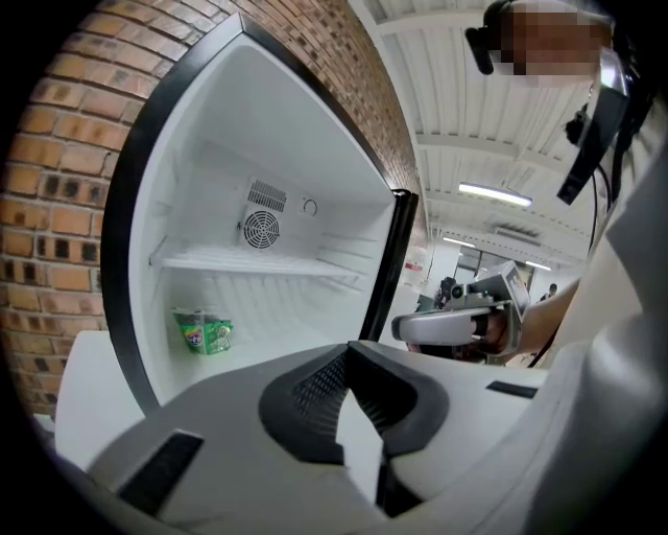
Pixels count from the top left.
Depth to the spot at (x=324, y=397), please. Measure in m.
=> 0.07
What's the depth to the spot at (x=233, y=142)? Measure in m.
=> 0.18
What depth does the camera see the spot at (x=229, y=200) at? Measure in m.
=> 0.24
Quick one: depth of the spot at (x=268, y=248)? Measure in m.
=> 0.33
